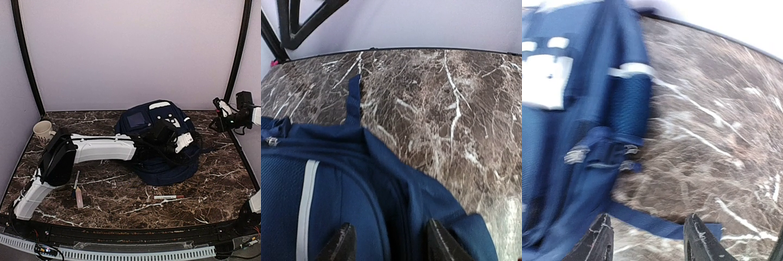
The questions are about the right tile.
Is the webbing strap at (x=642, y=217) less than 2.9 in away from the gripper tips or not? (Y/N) N
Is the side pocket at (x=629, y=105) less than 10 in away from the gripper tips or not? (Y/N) Y
